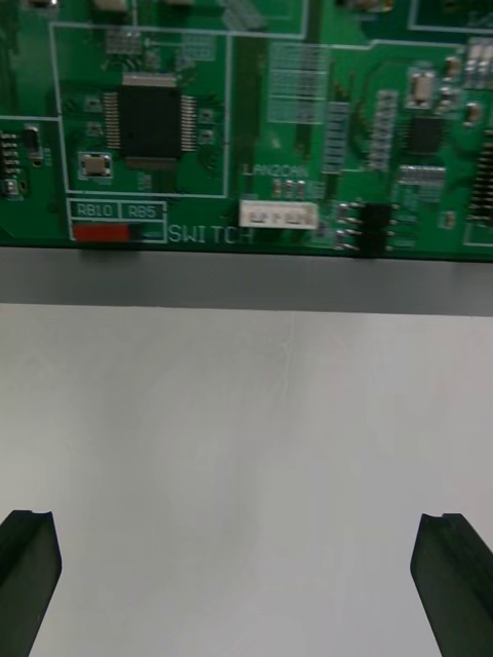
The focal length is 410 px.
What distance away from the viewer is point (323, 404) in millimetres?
233

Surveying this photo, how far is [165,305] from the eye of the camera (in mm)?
74

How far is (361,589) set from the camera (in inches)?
10.60

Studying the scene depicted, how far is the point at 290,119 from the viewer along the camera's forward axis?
0.06 meters

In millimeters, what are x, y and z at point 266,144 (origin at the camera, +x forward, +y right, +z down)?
(65, 4, -30)

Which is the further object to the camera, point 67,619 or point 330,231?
point 67,619

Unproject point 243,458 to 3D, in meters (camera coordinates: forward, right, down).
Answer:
(0.241, 0.002, 0.077)

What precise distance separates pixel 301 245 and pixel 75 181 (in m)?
0.04

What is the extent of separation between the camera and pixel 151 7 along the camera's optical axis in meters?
0.06

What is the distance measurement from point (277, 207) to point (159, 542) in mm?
252

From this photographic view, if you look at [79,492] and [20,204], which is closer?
[20,204]

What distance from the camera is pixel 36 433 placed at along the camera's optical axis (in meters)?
0.23

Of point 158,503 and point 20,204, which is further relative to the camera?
point 158,503

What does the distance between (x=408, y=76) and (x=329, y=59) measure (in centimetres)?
1.3

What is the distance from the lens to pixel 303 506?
251mm

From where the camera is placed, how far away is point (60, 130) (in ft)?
0.21

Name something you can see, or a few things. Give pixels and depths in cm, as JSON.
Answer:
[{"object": "board", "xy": [248, 123], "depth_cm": 6.3}]

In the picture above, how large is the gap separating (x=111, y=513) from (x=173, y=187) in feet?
0.79
